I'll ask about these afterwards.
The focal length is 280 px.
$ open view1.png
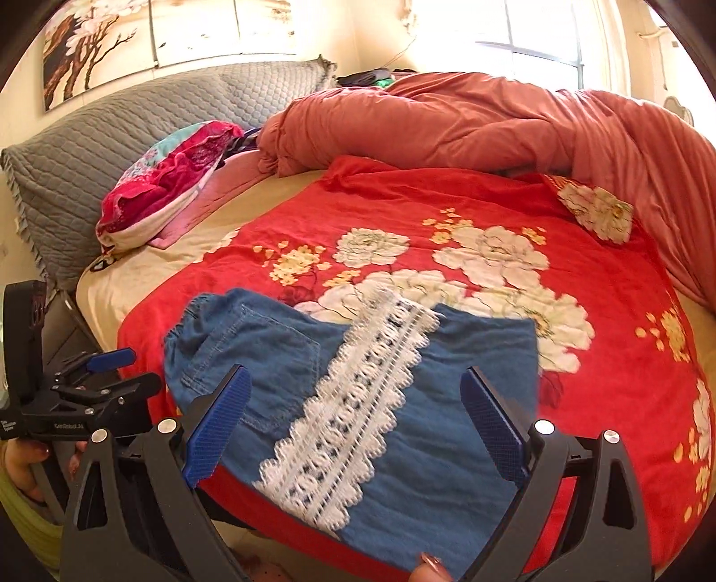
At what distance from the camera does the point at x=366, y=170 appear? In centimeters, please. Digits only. 60.6
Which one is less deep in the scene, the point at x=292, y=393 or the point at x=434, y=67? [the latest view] point at x=292, y=393
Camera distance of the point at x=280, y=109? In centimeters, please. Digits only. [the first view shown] 125.0
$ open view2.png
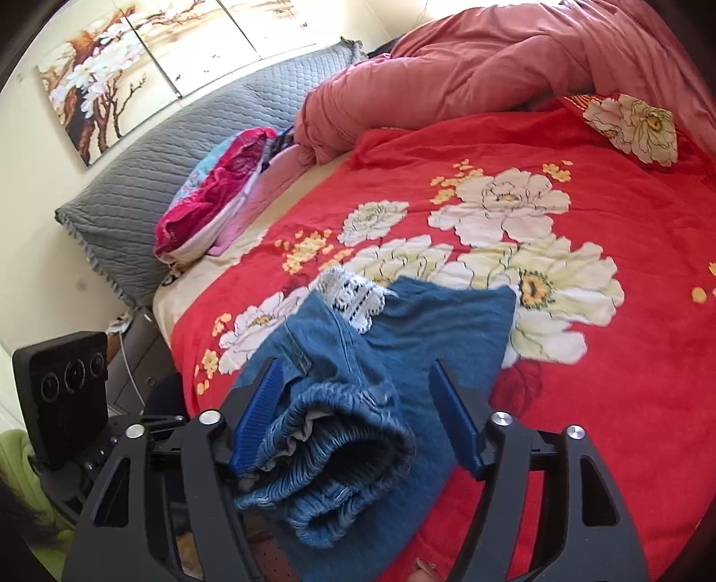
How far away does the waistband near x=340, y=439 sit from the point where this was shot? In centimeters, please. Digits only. 11.7
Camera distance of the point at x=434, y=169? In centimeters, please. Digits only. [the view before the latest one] 53.5
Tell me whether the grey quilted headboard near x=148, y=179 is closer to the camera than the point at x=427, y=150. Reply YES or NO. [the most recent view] NO
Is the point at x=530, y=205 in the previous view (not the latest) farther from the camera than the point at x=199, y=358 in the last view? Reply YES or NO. YES
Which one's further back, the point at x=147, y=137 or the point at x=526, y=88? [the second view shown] point at x=147, y=137
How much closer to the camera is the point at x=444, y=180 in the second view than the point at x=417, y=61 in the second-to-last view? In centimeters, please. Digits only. 154.2
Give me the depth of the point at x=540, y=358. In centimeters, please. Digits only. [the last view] 14.5
